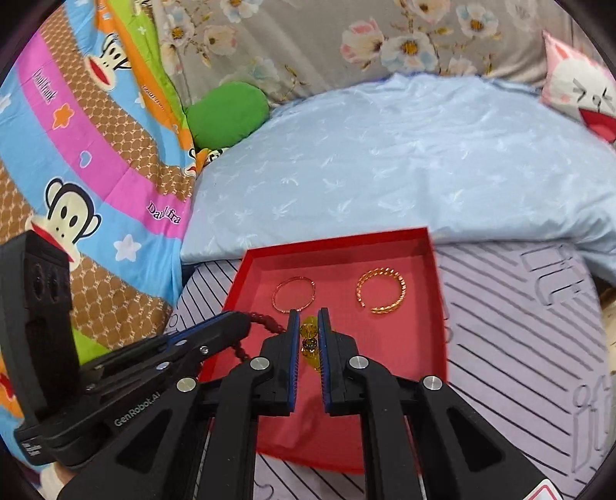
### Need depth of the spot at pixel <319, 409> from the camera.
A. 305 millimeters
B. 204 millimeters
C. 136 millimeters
B

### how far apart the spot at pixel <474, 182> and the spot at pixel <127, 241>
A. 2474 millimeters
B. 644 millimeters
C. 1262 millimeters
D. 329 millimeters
B

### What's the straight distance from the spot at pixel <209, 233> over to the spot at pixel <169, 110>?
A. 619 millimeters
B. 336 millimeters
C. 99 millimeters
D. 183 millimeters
A

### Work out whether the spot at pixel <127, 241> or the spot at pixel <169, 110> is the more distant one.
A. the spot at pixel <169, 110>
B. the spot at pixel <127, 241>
A

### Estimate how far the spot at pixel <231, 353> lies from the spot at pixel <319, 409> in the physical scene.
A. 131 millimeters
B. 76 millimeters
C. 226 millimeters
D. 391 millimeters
A

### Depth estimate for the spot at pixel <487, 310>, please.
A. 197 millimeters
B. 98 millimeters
A

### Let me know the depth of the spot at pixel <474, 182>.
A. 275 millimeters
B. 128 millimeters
A

